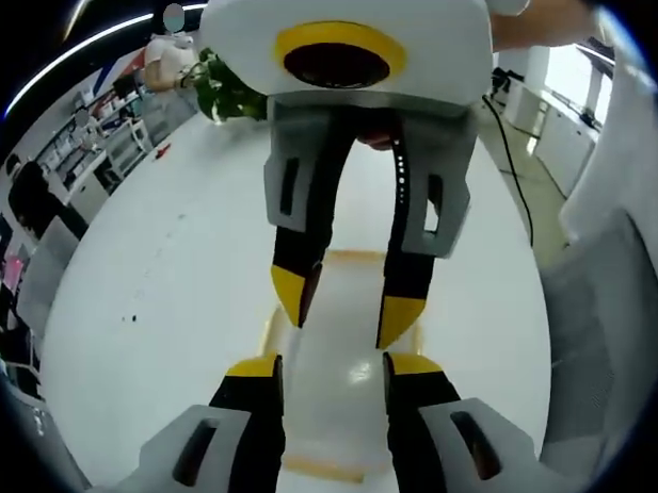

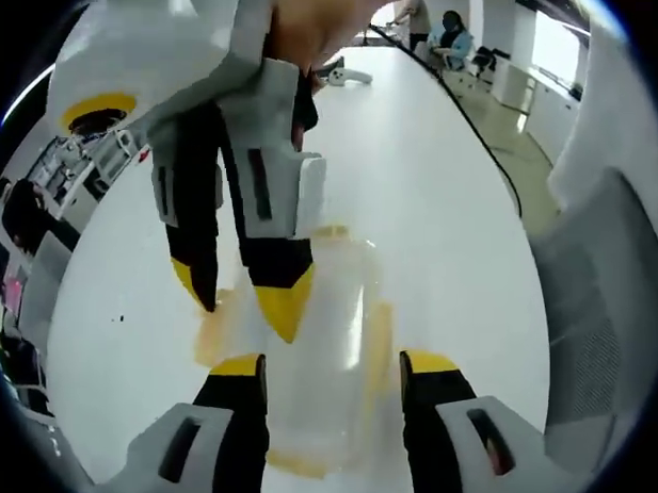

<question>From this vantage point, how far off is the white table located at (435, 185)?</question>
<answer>0.289 metres</answer>
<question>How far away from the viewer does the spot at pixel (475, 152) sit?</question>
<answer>0.325 metres</answer>
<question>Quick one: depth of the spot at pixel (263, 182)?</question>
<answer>0.076 metres</answer>
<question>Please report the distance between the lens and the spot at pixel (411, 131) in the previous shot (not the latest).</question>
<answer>0.074 metres</answer>
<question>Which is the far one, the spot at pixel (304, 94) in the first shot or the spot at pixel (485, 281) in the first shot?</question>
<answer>the spot at pixel (485, 281) in the first shot</answer>
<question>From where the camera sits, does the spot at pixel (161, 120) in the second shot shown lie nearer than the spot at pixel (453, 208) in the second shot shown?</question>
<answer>yes</answer>
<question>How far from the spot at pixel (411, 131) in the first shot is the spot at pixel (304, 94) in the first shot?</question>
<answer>0.042 metres</answer>
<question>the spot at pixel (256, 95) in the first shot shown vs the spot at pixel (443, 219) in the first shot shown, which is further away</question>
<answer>the spot at pixel (256, 95) in the first shot shown</answer>
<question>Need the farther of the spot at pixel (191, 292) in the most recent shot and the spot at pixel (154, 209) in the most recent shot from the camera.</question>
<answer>the spot at pixel (154, 209) in the most recent shot</answer>
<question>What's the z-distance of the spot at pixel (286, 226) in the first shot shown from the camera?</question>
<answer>0.109 metres</answer>
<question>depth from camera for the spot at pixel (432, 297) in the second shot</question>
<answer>0.207 metres</answer>
